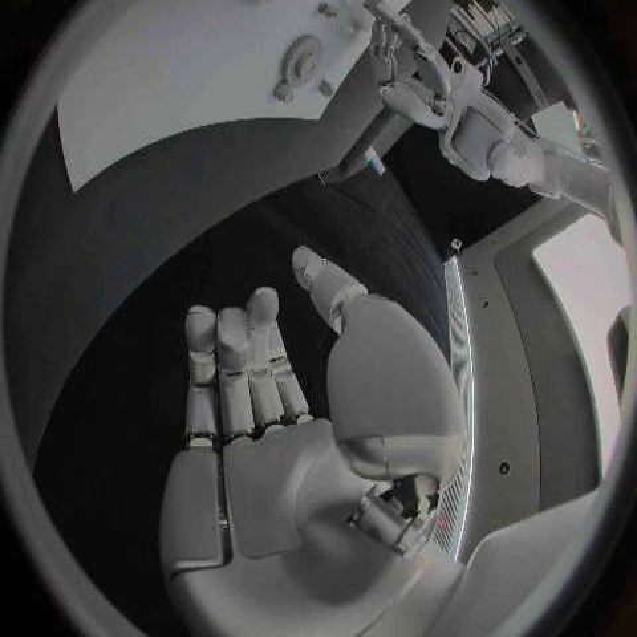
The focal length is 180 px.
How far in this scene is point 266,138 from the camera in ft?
0.772

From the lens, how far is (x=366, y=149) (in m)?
0.927

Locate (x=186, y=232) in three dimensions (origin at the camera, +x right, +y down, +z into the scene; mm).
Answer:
(-214, -115, 248)

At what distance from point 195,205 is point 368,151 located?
1161 millimetres

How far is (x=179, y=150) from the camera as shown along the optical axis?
0.416 ft

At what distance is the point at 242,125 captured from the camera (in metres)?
0.173

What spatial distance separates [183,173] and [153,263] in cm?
13.2

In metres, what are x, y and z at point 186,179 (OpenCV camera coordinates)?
(-0.158, -0.138, 0.167)

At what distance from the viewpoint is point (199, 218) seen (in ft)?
0.832

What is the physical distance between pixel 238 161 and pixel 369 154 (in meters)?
1.099

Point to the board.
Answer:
[174, 93]

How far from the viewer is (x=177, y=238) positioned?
23.2cm

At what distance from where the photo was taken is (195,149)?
0.144 metres

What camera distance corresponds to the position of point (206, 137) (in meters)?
0.144
